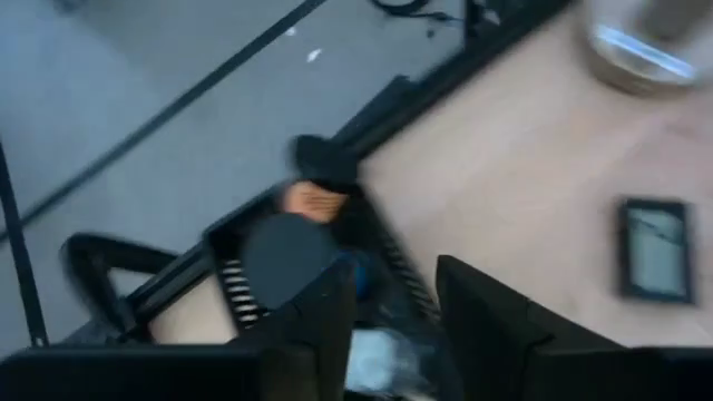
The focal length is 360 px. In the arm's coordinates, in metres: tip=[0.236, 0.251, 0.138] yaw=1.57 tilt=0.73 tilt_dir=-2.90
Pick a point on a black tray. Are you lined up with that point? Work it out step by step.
Black tray: at (394, 258)
Spot straight below the gripper: (415, 299)
Gap right in the image: about -0.010 m
Gap up in the image: about 0.023 m
Image right, in the arm's axes = (cos(yaw), sin(yaw)) = (cos(1.57), sin(1.57)) = (0.001, 1.000)
Image up, in the arm's axes = (-sin(yaw), cos(yaw)) = (-1.000, 0.001)
Move = gap right * image right + gap up * image up = -0.010 * (0.001, 1.000) + 0.023 * (-1.000, 0.001) = (-0.023, -0.010) m
Goal = tip + move = (0.236, 0.251) + (-0.023, -0.010) = (0.213, 0.241) m
Distance to move = sqrt((-0.023)^2 + (-0.010)^2) = 0.025 m
Lined up (within 0.02 m)? 0.025 >= 0.02, so no
